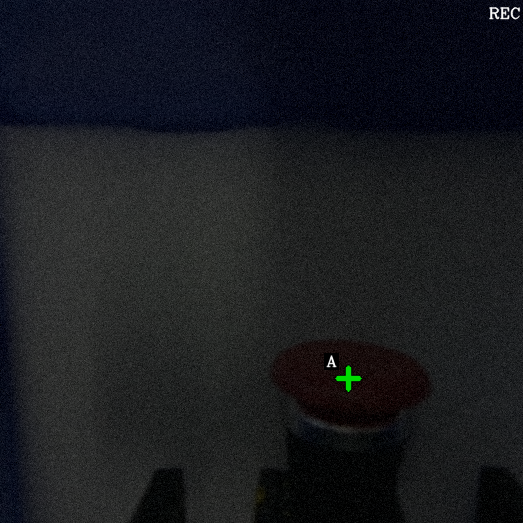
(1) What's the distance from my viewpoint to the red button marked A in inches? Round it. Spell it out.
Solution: Five inches.
